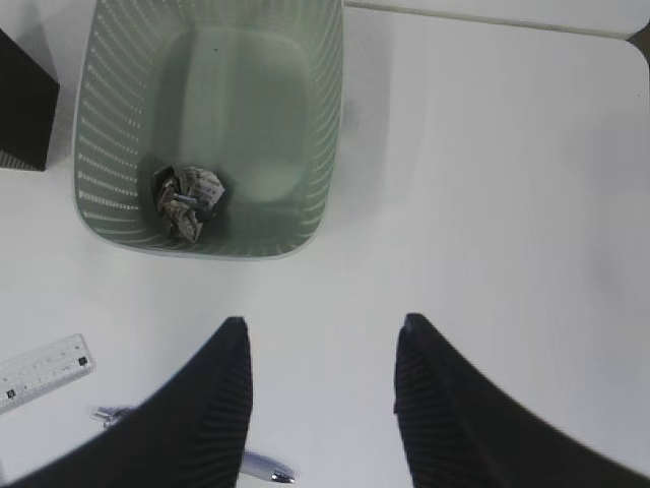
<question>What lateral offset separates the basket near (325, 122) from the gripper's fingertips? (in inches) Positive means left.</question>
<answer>-0.3</answer>
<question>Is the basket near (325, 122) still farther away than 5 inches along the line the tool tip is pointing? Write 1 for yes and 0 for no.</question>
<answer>1</answer>
